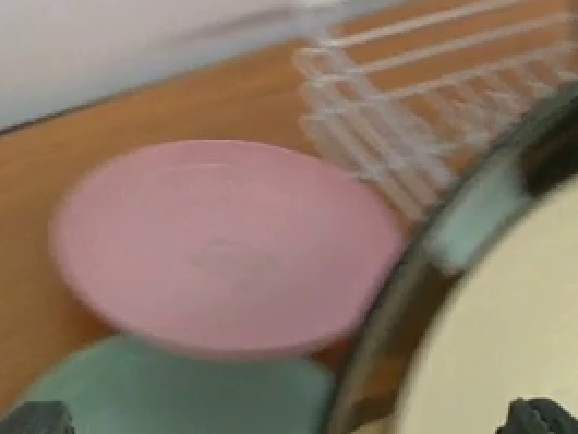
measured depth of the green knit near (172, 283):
no green knit in this image
the point at (502, 247) depth estimate:
22cm
pink plate position in the image:
(225, 249)
pixel of the dish rack:
(422, 75)
